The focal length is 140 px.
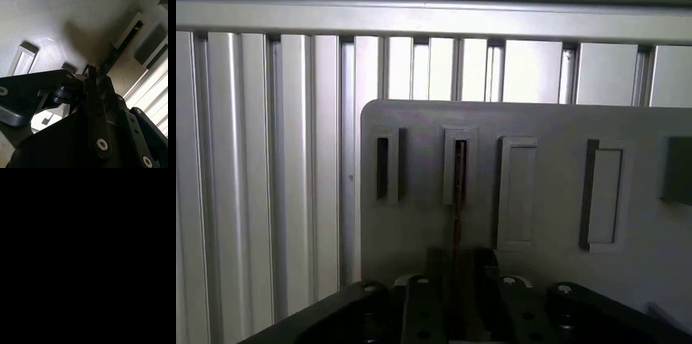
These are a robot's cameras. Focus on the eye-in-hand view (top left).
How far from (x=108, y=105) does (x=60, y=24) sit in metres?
0.093

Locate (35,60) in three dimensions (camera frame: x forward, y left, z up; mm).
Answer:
(157, 54, 26)

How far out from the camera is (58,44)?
0.149 meters

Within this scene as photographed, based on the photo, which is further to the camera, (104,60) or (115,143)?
(104,60)

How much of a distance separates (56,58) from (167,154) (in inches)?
5.18

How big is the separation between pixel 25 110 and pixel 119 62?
0.119 meters

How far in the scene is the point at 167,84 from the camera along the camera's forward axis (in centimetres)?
18.2

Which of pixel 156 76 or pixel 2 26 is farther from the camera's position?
pixel 156 76

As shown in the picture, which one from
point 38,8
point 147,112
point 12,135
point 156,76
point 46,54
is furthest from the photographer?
point 147,112

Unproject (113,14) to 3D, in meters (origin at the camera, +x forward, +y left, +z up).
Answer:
(0.134, -0.030, 0.069)

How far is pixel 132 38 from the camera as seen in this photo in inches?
4.81

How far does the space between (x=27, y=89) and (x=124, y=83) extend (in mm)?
123

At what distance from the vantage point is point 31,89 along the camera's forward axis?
0.085 m

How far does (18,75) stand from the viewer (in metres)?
0.089

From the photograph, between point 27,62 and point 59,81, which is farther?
point 27,62

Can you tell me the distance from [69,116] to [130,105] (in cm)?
13.9

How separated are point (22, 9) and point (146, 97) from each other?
0.598 feet

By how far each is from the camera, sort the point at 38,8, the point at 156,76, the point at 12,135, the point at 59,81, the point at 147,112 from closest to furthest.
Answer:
the point at 12,135, the point at 59,81, the point at 38,8, the point at 156,76, the point at 147,112

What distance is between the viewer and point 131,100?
19.5cm

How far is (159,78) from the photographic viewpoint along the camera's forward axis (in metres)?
0.177

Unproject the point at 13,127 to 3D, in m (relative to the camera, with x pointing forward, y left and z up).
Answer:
(0.067, 0.033, -0.021)

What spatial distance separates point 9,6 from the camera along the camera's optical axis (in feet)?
0.432

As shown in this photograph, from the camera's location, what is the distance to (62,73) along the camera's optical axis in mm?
115
